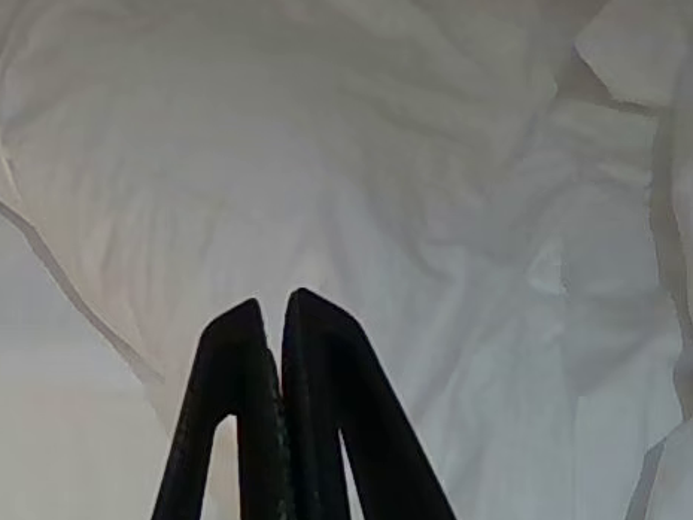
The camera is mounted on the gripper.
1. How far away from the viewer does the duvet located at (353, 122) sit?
Approximately 468 mm.
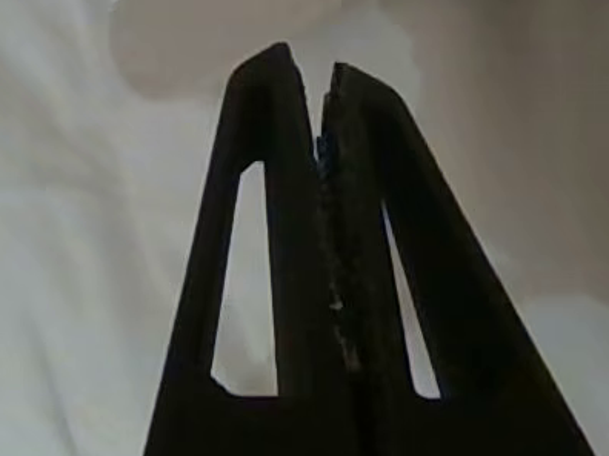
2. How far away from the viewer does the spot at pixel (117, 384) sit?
Approximately 218 mm.
